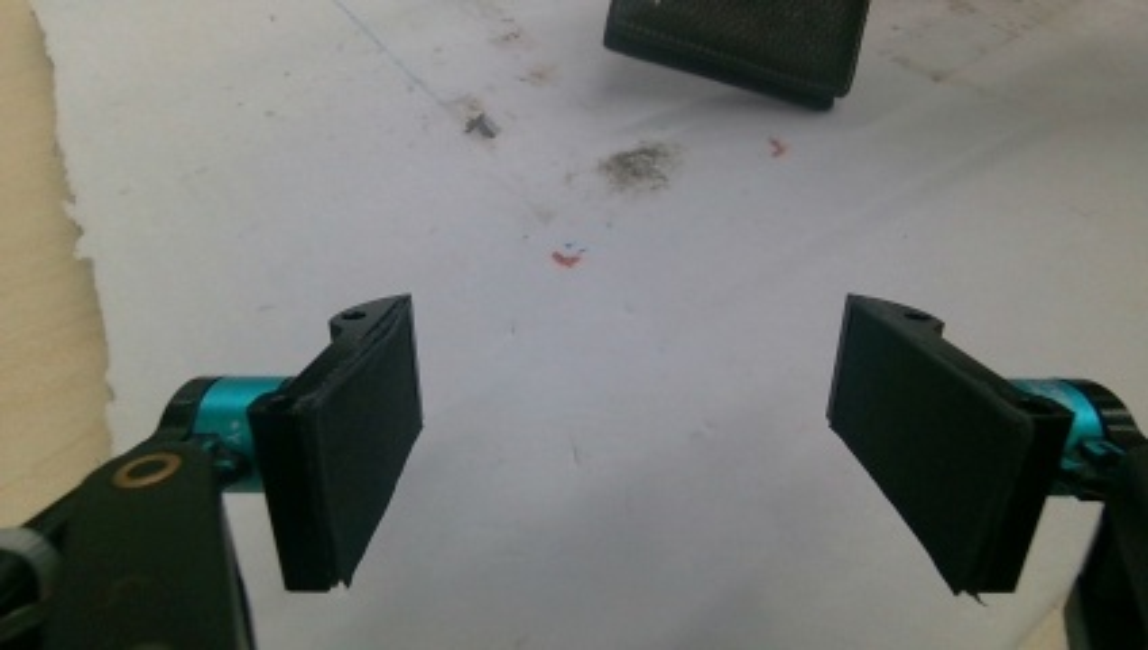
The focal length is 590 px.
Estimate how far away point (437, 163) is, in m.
0.22
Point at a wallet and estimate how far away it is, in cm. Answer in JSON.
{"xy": [775, 47], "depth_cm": 23.2}
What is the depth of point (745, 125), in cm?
23.1
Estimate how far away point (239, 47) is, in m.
0.28
